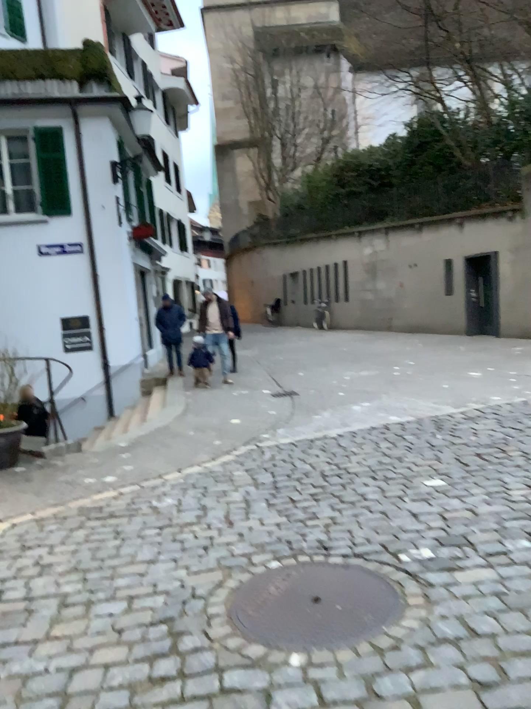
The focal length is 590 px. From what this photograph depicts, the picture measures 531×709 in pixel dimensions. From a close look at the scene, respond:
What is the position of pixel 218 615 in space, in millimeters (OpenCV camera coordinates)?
(-189, 1107, 2420)

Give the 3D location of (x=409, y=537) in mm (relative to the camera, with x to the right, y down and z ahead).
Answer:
(766, 1005, 3090)

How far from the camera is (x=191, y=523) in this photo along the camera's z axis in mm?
3576

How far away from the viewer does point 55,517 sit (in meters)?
3.93

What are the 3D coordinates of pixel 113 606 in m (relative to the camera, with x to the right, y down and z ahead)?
(-0.67, 1.16, 2.61)

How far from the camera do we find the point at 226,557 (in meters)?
3.00

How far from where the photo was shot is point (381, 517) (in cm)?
342

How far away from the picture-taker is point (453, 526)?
318cm

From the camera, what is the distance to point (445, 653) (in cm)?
203

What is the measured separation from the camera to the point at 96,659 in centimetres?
220

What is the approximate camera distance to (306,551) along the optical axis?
9.84 ft

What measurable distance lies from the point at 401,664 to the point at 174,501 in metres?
2.37

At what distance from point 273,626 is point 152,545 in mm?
1173

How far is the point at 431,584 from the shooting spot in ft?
8.34
